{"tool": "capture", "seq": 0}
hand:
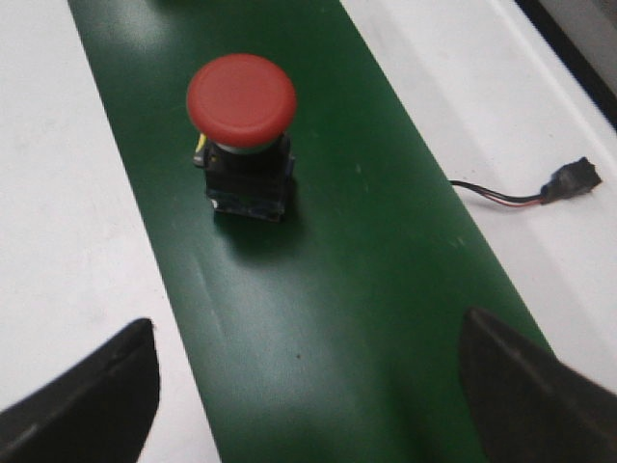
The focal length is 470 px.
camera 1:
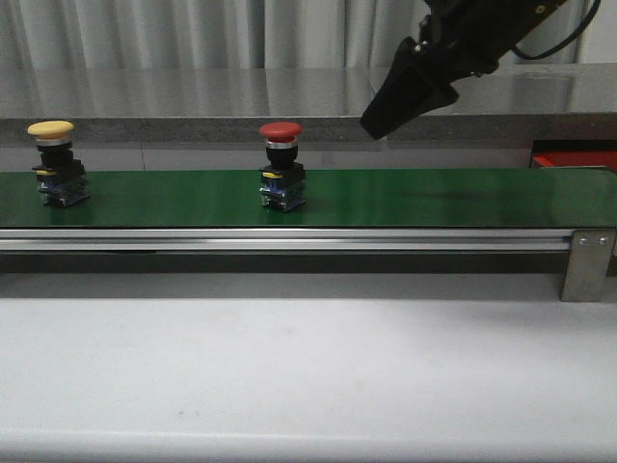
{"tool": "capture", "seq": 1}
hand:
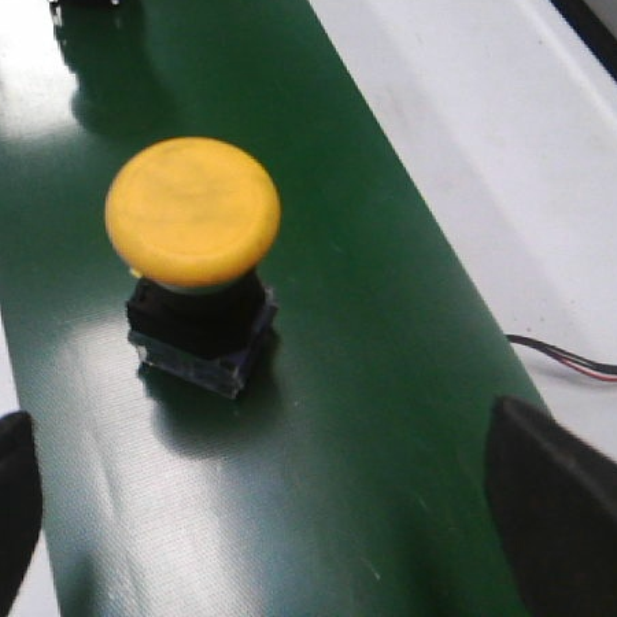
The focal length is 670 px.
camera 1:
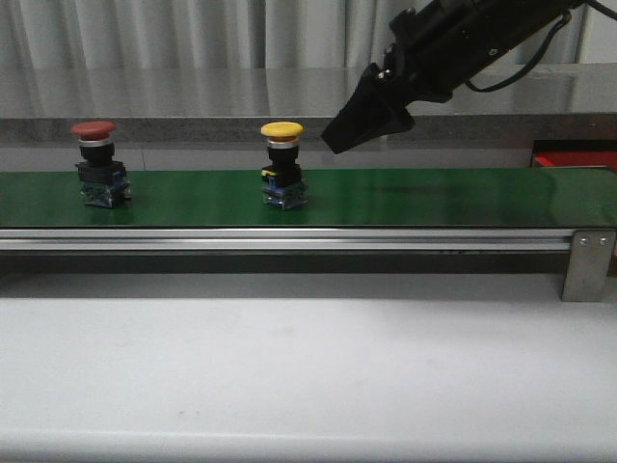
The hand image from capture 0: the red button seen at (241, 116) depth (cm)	15.4
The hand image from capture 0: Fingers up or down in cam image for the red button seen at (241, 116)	up
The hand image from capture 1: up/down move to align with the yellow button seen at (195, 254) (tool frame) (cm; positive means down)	-2.7
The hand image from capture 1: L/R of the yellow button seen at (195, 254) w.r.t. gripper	left
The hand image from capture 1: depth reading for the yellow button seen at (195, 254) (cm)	13.5
